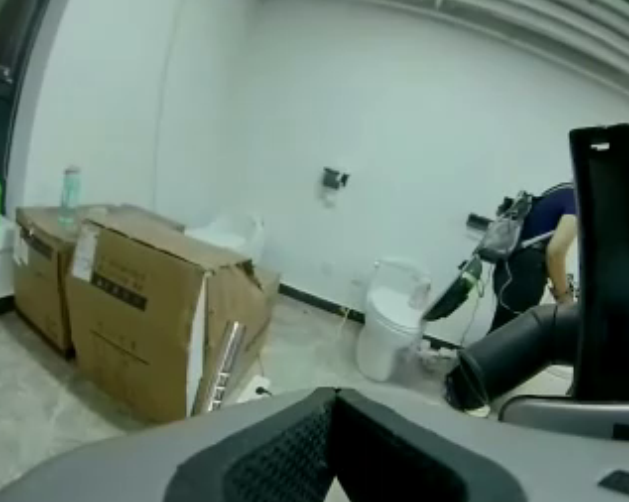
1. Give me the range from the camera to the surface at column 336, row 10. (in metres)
~1.935 metres.
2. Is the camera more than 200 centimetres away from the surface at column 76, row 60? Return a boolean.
False
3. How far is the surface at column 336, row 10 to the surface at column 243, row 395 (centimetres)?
~262.9 centimetres.
